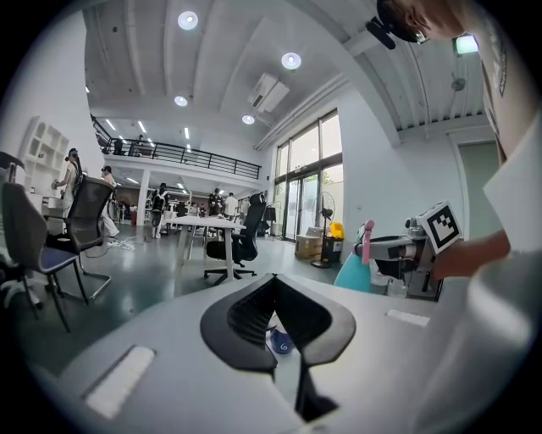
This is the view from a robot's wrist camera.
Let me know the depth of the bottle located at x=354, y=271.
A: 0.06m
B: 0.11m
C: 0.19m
C: 0.19m

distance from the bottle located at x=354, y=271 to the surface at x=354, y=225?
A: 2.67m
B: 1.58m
A: 2.67m

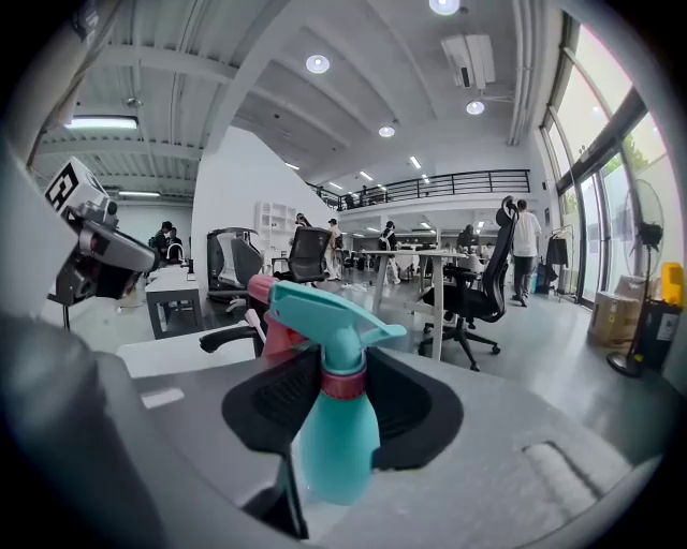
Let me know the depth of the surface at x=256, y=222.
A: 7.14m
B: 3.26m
B: 3.26m

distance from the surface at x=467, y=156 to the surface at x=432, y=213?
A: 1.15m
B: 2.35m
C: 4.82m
B: 2.35m

